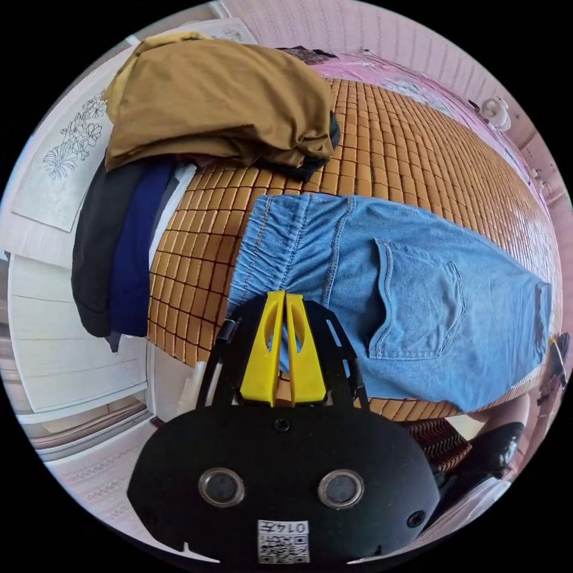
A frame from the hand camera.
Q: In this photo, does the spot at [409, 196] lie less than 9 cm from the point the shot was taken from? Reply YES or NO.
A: NO
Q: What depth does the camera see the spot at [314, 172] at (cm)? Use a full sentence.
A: Seen from the camera, the spot at [314, 172] lies at a depth of 21.2 cm.
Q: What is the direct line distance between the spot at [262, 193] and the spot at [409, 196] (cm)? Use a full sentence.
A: The spot at [262, 193] and the spot at [409, 196] sit about 22.7 cm from each other.
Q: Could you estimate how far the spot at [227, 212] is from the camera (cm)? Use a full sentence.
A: The z-distance from the camera to the spot at [227, 212] is 22.8 cm.
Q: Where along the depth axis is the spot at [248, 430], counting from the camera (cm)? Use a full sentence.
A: Looking through the camera, the spot at [248, 430] is about 4.3 cm away.
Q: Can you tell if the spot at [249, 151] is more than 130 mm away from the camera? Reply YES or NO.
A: YES
